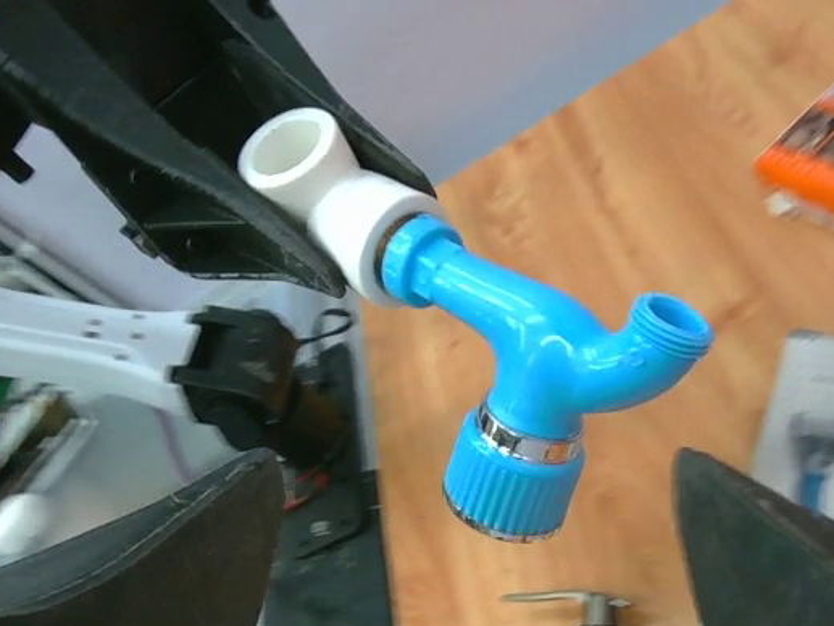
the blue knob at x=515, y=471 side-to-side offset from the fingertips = right by 1.5 cm
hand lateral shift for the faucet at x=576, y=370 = right by 2.9 cm
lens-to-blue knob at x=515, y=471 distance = 18.1 cm
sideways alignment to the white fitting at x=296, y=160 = left by 5.3 cm
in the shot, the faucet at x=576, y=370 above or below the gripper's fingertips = above
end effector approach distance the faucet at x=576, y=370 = 3.1 cm
